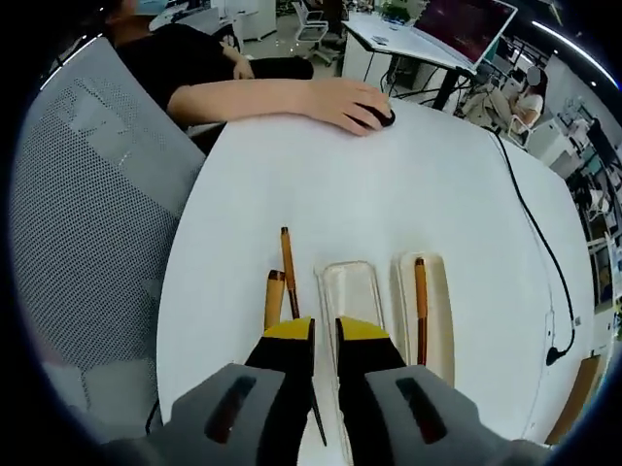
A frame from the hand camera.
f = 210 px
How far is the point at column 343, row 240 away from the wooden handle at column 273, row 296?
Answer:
Straight line: 3.4 inches.
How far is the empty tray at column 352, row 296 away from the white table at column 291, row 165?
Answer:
Straight line: 6.6 inches.
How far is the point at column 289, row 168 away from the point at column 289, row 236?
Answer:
Straight line: 3.6 inches.
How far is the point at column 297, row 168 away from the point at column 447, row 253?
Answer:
Straight line: 8.1 inches.
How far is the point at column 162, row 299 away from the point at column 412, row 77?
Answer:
Straight line: 102.9 inches.
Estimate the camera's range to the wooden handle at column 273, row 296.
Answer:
Approximately 6.7 inches.
